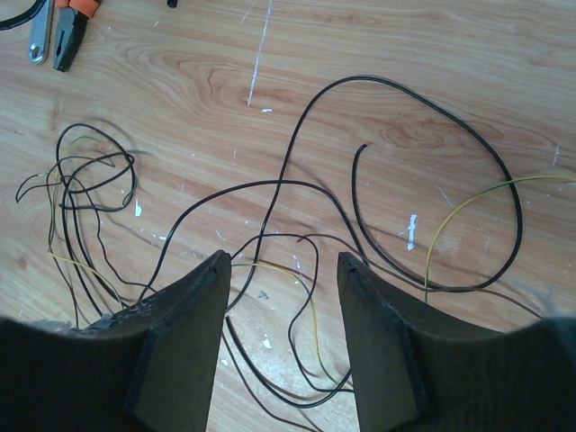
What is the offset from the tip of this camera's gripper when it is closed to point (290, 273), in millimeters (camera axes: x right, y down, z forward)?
(10, 28, 131)

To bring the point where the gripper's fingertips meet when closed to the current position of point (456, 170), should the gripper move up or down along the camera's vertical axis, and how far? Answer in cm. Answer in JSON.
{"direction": "up", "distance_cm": 5.0}

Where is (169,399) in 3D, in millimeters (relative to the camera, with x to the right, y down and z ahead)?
(-25, 39, 74)

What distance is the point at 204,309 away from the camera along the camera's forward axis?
0.102 meters

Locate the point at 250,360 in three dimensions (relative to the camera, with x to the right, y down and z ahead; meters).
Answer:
(-0.029, 0.122, 0.289)

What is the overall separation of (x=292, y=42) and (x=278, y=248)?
0.581 ft

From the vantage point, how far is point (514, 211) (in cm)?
23.3

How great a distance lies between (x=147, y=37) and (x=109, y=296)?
0.878ft

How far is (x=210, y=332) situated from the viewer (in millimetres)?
110

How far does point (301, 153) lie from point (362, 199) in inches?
2.48

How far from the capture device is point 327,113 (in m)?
0.284

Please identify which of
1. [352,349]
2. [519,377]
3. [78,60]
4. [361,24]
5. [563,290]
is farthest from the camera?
[78,60]

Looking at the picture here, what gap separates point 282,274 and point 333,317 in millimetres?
52

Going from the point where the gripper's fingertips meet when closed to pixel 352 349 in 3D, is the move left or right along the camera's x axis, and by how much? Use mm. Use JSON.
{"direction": "right", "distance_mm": 29}

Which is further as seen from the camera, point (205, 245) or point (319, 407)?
point (205, 245)

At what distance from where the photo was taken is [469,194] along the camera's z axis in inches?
9.57

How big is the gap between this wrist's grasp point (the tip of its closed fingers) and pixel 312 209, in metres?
0.138

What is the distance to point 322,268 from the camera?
0.901 ft

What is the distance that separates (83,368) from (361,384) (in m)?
0.083

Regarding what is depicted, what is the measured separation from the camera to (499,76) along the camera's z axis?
243 millimetres

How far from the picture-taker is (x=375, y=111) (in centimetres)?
27.1

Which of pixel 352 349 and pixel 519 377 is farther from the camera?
pixel 352 349

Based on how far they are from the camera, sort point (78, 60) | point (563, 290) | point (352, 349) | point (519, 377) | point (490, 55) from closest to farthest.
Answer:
1. point (519, 377)
2. point (352, 349)
3. point (563, 290)
4. point (490, 55)
5. point (78, 60)

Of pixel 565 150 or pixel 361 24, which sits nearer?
pixel 565 150

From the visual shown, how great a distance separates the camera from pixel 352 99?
27.8cm

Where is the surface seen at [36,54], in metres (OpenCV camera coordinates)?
(-0.297, -0.190, 0.413)

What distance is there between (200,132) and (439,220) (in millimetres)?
220
